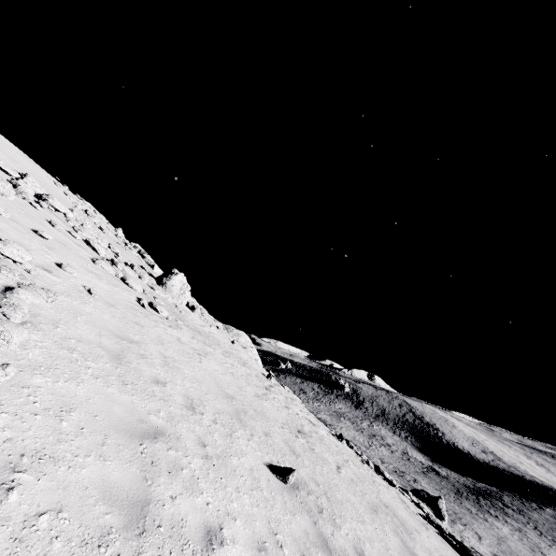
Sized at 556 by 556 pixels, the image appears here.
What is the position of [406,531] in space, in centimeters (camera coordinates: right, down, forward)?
(411, 813, 946)

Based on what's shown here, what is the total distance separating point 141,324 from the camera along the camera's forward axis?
11402 millimetres

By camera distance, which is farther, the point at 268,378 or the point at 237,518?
the point at 268,378

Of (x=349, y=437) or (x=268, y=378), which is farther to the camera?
(x=349, y=437)

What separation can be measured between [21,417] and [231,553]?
132 inches

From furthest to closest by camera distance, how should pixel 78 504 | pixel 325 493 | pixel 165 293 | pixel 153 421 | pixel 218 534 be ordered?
pixel 165 293 > pixel 325 493 > pixel 153 421 > pixel 218 534 > pixel 78 504

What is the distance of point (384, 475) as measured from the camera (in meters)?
16.9

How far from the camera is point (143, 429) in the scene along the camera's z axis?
17.7ft

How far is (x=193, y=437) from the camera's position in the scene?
6407mm

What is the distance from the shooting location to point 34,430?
3738 mm

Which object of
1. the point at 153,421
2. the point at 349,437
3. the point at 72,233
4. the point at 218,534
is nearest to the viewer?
the point at 218,534

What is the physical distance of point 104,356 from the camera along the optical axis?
6.82 m

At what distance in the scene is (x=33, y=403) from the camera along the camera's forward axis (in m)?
4.11

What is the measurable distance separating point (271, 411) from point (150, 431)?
8580 millimetres

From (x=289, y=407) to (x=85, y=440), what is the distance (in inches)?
556

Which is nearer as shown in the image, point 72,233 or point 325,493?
point 325,493

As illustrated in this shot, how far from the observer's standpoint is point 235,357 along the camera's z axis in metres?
21.5

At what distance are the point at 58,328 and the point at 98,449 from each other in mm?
3402

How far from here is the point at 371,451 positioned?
5491 cm

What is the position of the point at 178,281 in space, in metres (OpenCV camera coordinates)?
(-8.68, 0.39, 26.35)

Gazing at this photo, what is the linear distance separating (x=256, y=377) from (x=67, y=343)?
573 inches

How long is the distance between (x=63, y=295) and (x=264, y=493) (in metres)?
7.19

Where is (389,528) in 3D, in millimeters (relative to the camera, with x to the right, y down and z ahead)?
(3307, 7452, 8772)
